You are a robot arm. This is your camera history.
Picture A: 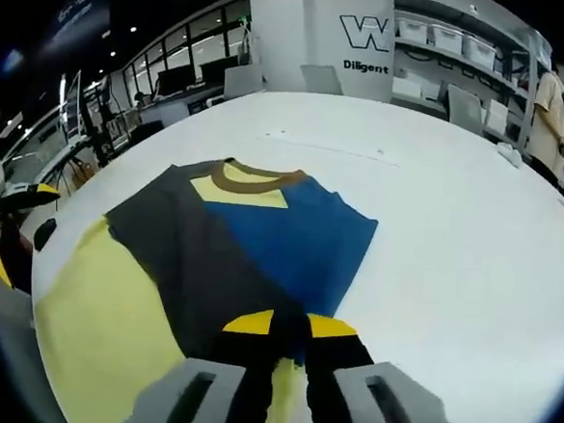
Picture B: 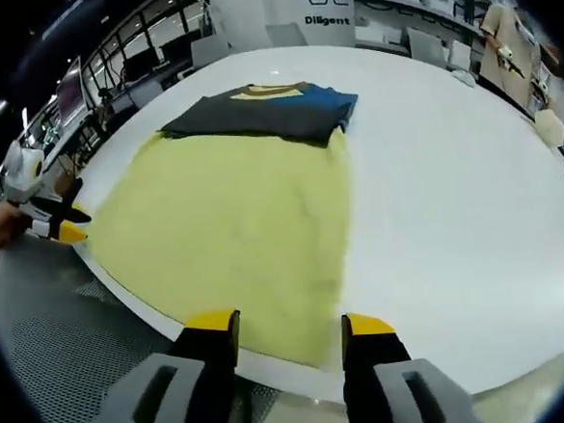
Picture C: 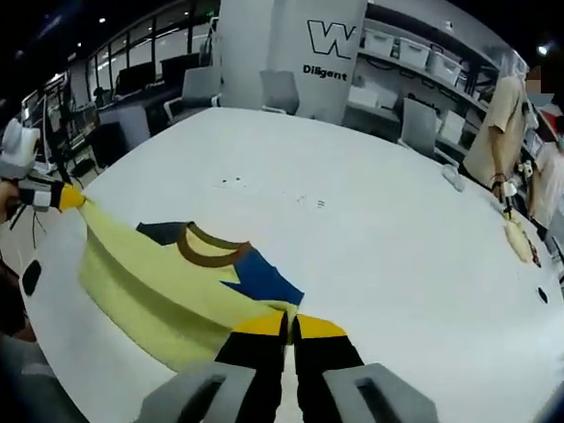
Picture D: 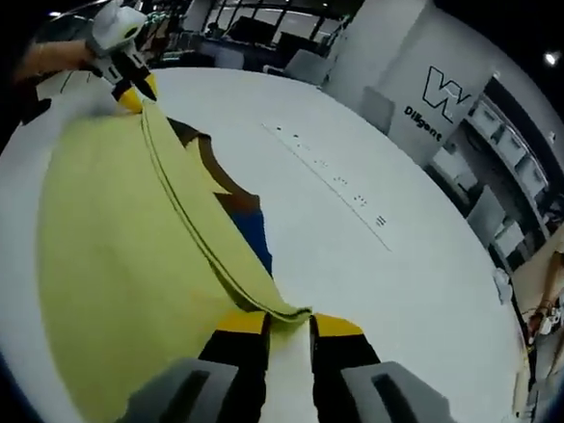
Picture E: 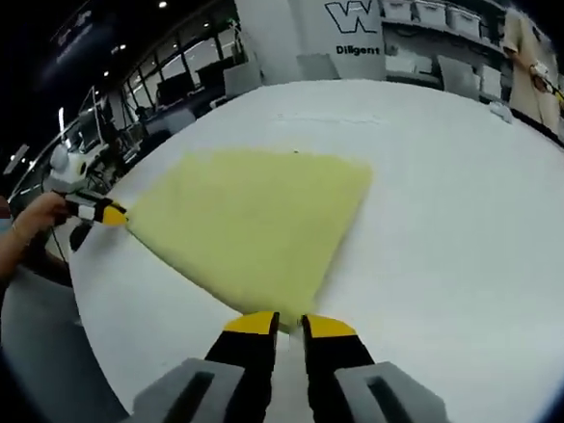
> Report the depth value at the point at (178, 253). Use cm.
About 19.8 cm
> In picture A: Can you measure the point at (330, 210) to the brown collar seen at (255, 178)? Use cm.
About 11.2 cm
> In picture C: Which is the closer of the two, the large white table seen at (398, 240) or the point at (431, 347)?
The point at (431, 347)
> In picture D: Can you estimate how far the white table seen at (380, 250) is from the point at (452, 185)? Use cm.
About 171.7 cm
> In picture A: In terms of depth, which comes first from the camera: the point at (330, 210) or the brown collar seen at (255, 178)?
The point at (330, 210)
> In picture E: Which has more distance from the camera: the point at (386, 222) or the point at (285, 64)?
The point at (285, 64)
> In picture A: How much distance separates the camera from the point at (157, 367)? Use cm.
About 9.6 cm
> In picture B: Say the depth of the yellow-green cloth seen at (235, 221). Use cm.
About 17.7 cm
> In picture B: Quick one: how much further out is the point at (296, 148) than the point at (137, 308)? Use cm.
About 9.1 cm
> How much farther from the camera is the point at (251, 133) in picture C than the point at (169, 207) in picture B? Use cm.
48.9 cm
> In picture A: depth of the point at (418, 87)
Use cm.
About 125.3 cm
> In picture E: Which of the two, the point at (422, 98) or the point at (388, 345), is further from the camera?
The point at (422, 98)
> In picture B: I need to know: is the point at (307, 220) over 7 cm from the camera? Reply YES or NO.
YES
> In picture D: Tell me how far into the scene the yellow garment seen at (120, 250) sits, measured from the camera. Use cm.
About 10.9 cm
